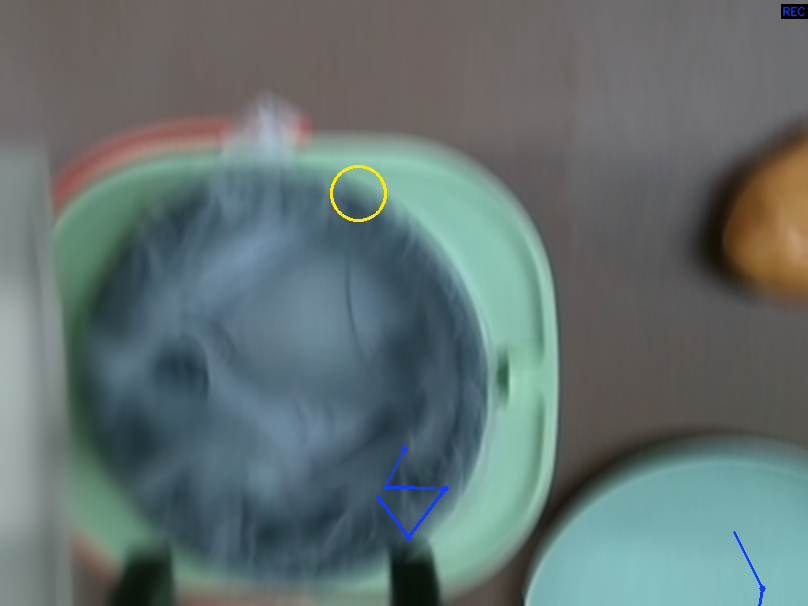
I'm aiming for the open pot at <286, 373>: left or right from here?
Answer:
left
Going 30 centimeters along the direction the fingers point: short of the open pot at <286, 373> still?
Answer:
no
